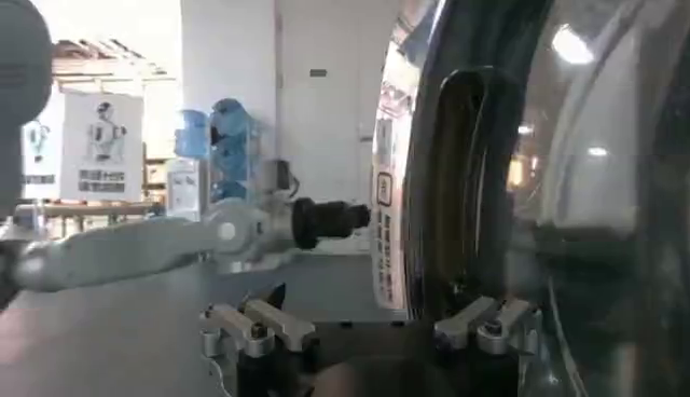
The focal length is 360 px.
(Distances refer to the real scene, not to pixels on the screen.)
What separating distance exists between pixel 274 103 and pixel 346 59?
0.812m

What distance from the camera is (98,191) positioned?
2775 mm

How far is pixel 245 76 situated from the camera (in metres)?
3.399

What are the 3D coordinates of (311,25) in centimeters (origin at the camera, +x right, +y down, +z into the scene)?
(-36.8, -173.2, 342.3)

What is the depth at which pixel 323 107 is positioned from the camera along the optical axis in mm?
3452

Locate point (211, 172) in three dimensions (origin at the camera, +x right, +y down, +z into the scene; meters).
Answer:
(-1.181, -0.287, 3.063)

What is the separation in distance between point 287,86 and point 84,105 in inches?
65.03

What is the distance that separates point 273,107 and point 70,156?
167.8 cm

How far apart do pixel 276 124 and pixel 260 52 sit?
0.701m

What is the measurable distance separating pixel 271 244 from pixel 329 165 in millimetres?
3030

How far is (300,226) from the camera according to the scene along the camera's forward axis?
45.2cm

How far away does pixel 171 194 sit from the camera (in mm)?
3015

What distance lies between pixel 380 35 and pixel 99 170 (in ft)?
8.935

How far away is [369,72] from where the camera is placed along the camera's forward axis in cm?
345.3

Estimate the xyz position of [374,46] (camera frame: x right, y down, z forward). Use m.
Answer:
(0.246, -1.531, 3.444)

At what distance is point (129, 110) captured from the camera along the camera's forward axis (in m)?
2.828

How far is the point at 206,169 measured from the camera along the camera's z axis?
120.61 inches

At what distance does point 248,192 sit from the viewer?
3.095 metres
